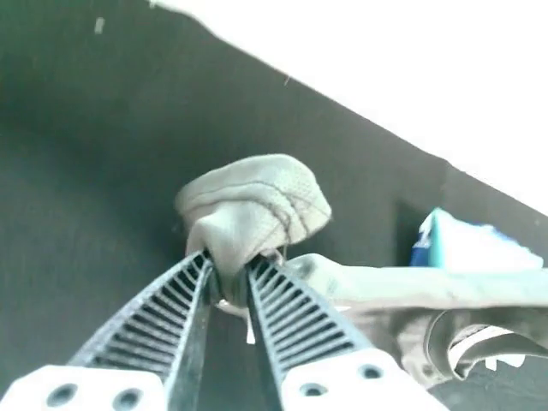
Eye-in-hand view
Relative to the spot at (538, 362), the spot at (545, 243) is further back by 6.7 centimetres.
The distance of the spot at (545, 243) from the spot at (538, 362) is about 13.2 centimetres.
